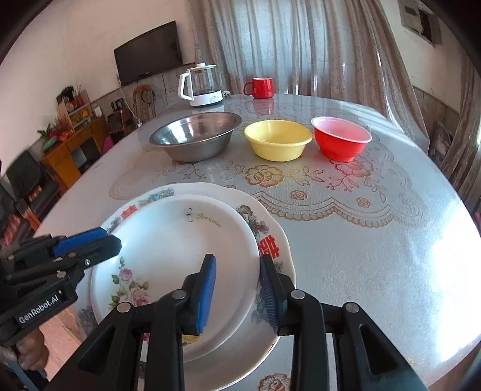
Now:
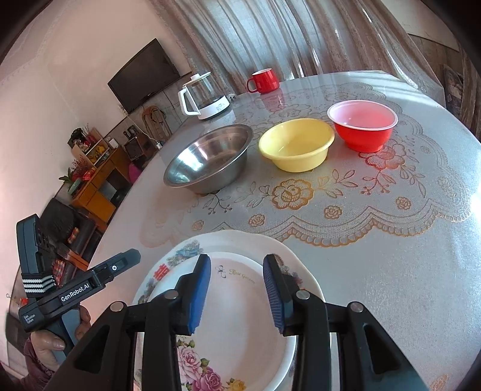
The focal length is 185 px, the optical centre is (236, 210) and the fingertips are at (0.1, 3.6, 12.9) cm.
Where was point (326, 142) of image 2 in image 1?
[305, 140]
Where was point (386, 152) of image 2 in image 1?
[355, 164]
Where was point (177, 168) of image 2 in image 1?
[164, 135]
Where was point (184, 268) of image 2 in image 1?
[154, 210]
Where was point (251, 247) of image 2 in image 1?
[224, 196]
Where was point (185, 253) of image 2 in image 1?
[158, 197]
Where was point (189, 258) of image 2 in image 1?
[161, 201]
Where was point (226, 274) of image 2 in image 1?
[193, 218]
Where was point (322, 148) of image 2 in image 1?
[299, 143]
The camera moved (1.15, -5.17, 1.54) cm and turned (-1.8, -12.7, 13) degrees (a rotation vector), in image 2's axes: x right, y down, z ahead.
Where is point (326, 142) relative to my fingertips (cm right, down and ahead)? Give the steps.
Match in image 1: (305, 140)
Lens distortion: large, but it has little effect on this depth
Without the rotation = (305, 140) rotated by (1.8, 12.7, -13) degrees = (336, 105)
Parallax in y = 105 − 142 = -37 px
Pixels from centre = 105 − 210 = -105 px
Depth = (focal length × move down − pixels from centre × move ahead) ÷ parallax = (185 × (-5.17) − (-105) × 1.54) ÷ (-37) = (-956.45 − (-161.7)) ÷ (-37) = -794.75 ÷ (-37) = 21.5 cm
Right of the camera ≈ 12.1 cm
Down from the camera ≈ -9.2 cm
From the fingertips = (right, down, depth) − fingertips = (12.1, -9.2, 21.5) − (0.1, 3.6, 12.9) = (12.0, -12.8, 8.6) cm
Would the fingertips close on that exact spot? no
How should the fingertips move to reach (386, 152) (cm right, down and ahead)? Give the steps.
Match in image 1: (355, 164)
Lens distortion: large, but it has little effect on this depth
Without the rotation = (355, 164) rotated by (1.8, 12.7, -13) degrees = (407, 112)
Parallax in y = 112 − 152 = -40 px
Pixels from centre = 112 − 210 = -98 px
Depth = (focal length × move down − pixels from centre × move ahead) ÷ parallax = (185 × (-5.17) − (-98) × 1.54) ÷ (-40) = (-956.45 − (-150.92)) ÷ (-40) = -805.53 ÷ (-40) = 20.1 cm
Right of the camera ≈ 22.7 cm
Down from the camera ≈ -8.8 cm
From the fingertips = (right, down, depth) − fingertips = (22.7, -8.8, 20.1) − (0.1, 3.6, 12.9) = (22.6, -12.4, 7.2) cm
Would the fingertips close on that exact spot? no
